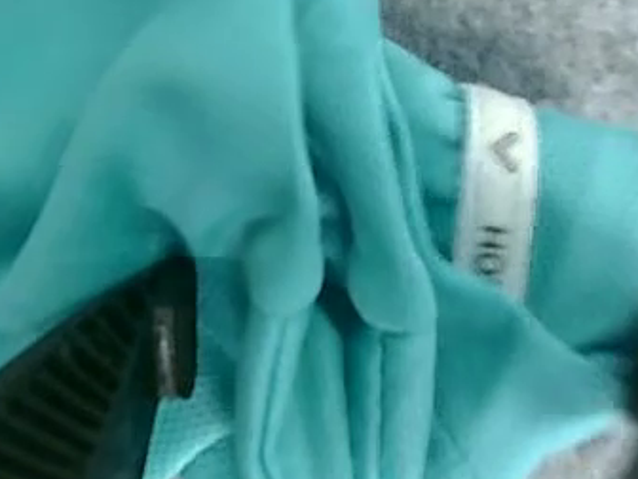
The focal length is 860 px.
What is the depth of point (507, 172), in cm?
12.4
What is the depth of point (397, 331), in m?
0.119
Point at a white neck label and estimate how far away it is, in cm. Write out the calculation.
Position in the image: (498, 189)
Endpoints: (463, 191), (537, 194)
Size in the image = √((537 - 463)² + (194 - 191)²) = 74 px
True size ≈ 1.1 cm
Distance from the camera = focal length × true size / size in the image = 860 × 1.1 / 74 = 12.8 cm
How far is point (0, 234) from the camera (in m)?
0.125
